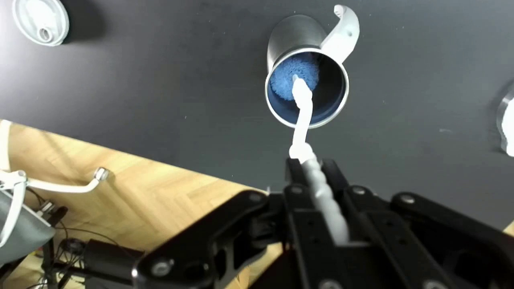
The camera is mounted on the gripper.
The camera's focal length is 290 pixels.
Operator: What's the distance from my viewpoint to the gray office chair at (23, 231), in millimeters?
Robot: 1193
